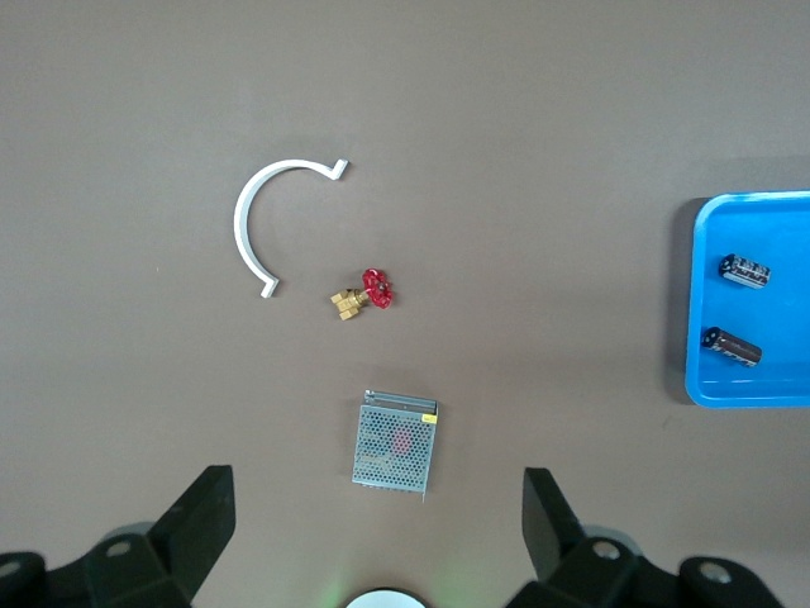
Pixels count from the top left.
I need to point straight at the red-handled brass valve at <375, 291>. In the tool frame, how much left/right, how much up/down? 3.1 centimetres to the left / 4.5 centimetres up
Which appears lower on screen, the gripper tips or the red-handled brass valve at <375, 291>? the gripper tips
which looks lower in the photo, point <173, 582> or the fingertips point <173, 582>
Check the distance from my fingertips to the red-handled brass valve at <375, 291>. 43.6 centimetres
